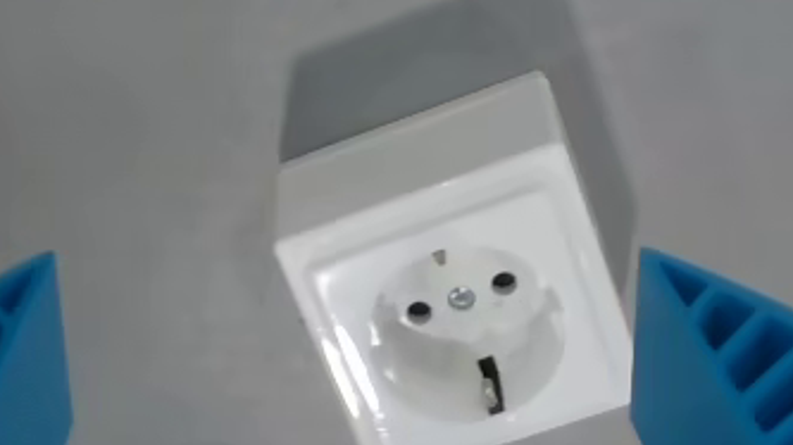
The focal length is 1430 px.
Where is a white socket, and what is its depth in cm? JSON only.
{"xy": [439, 246], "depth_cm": 28.3}
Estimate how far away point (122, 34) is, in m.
0.317
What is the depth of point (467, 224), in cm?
28.1
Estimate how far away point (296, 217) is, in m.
0.295
